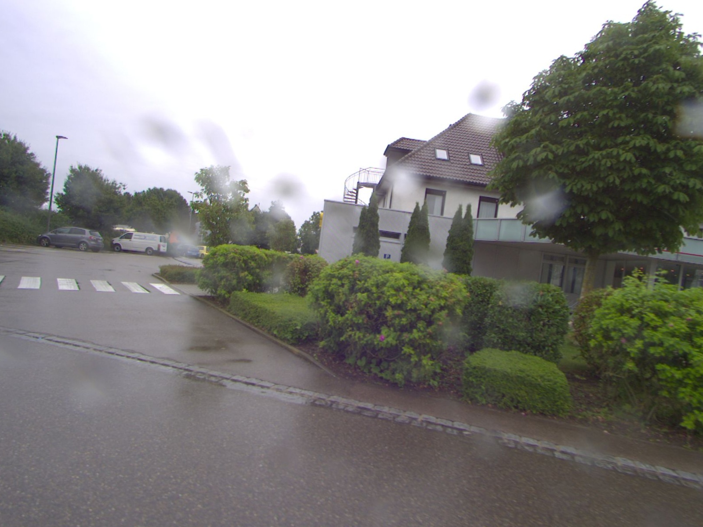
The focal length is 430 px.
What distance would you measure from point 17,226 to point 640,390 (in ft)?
117

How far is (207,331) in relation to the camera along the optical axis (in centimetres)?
772

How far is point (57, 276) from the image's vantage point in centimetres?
1271

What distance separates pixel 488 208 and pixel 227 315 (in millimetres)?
20021

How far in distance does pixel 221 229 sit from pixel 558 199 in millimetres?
12157

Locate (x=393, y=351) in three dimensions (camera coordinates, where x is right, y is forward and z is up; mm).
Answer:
(611, 6234, -1230)

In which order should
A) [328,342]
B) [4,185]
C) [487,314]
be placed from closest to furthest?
[328,342] < [487,314] < [4,185]

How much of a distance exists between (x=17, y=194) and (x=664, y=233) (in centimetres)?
3719

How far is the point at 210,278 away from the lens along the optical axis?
38.4 ft

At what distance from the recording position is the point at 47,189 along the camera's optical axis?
32.9m

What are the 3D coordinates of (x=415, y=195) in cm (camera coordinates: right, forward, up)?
(369, 2515, 380)

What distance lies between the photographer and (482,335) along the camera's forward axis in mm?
8248

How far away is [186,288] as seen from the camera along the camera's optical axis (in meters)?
13.2

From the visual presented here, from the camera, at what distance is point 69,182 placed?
37.6 meters

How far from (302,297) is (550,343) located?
228 inches

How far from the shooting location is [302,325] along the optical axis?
7.55 meters

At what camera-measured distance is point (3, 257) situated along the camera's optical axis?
16.8 m

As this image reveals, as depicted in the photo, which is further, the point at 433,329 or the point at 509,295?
the point at 509,295

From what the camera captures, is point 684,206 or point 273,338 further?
point 684,206

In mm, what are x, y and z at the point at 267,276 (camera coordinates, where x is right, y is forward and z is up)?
(-2104, 10839, -302)

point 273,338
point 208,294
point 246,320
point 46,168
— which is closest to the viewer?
point 273,338

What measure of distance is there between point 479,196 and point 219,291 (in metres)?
18.7

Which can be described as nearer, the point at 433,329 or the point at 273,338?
the point at 433,329
